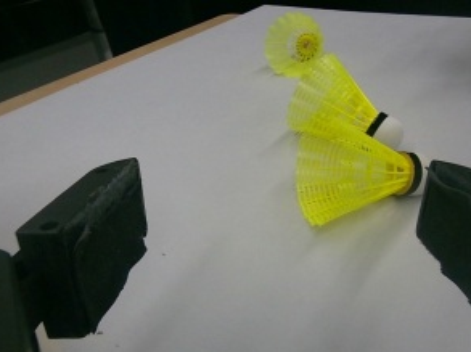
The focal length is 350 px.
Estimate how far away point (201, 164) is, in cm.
26.5
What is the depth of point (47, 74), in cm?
155.7
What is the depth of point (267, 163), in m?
0.260
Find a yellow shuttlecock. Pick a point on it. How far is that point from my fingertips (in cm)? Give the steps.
Where the fingertips would meet: pixel (290, 213), depth ≈ 11.2 cm
Yellow shuttlecock: pixel (293, 44), depth ≈ 38.8 cm
Ahead = object depth - fingertip depth = 38.8 - 11.2 = 27.6 cm
Right of the fingertips ≈ 3.0 cm
Down from the fingertips ≈ -17.2 cm
Total distance = √(ahead² + right² + down²) = √(27.6² + 3.0² + (-17.2)²) = 32.7 cm
